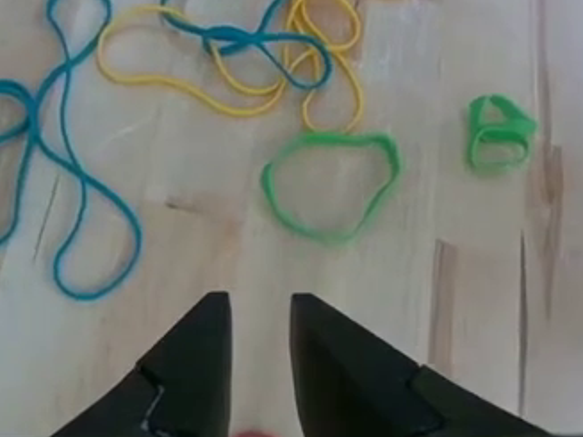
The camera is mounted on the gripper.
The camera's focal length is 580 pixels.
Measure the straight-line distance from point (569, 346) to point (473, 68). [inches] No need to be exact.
They're about 6 inches apart.
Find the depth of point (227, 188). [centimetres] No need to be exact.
Point (227, 188) sits about 25 centimetres away.
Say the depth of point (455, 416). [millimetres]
Somewhere near 67 millimetres.
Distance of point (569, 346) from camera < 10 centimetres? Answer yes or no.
no
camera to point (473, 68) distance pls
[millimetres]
306 millimetres.
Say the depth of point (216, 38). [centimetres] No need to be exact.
Close to 26 centimetres.
